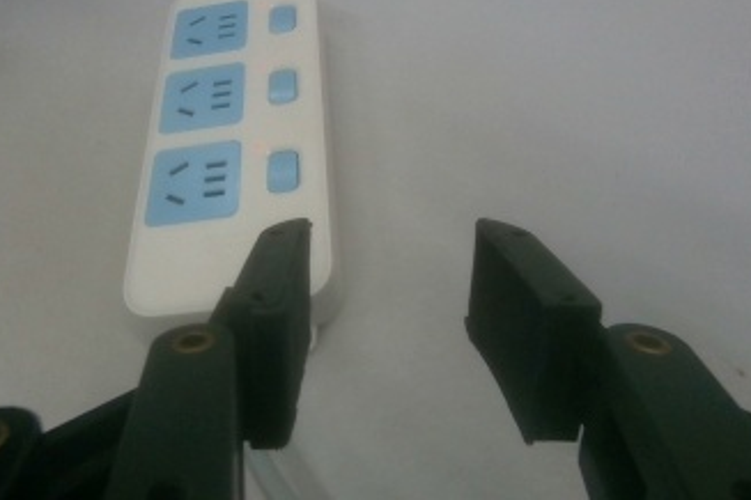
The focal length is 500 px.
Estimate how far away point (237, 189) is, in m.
0.178
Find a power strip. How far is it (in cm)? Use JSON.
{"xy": [230, 141], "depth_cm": 18.9}
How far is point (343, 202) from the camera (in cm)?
20.5
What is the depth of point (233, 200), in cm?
17.5
